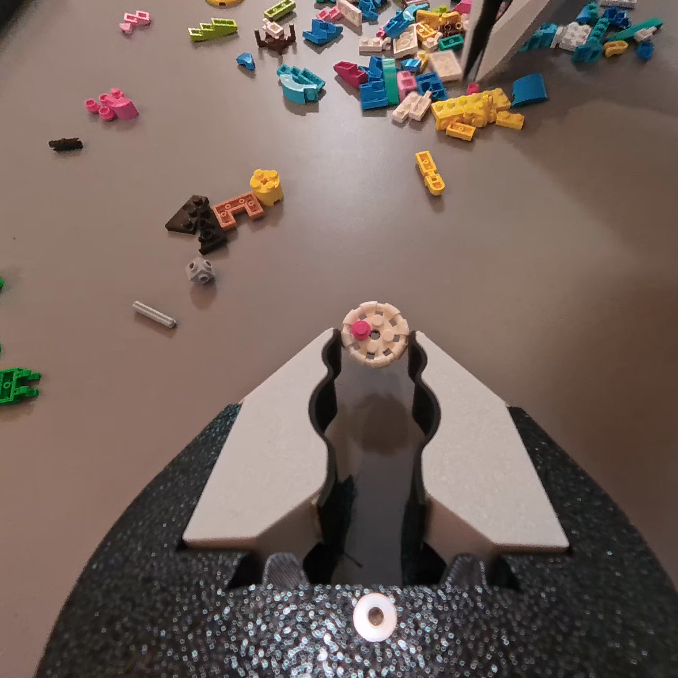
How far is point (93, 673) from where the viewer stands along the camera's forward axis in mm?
47

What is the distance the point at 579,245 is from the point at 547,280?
1.19 inches

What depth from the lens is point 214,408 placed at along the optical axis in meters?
0.165

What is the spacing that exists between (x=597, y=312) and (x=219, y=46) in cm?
30.3

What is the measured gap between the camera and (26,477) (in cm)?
16.0

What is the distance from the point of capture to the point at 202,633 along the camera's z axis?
1.82 inches

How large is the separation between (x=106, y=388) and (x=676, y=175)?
1.075ft

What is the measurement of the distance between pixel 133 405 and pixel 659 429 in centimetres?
23.6

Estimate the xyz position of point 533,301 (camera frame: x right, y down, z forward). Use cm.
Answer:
(10.0, -1.7, 17.4)

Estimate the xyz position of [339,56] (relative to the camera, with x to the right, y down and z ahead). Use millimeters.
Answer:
(4, -190, 265)

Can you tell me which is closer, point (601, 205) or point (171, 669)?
point (171, 669)

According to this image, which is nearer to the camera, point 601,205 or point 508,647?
point 508,647

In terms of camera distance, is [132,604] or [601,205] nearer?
[132,604]

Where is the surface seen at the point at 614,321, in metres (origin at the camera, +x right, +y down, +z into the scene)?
(0.138, -0.007, 0.164)

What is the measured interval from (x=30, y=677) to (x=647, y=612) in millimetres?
194

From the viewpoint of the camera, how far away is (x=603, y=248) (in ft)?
0.600

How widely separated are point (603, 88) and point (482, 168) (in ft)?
0.364

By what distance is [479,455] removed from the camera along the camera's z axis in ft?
0.246

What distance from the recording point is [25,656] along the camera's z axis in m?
0.131

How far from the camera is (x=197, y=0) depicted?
0.303m

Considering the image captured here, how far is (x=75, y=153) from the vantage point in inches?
9.56
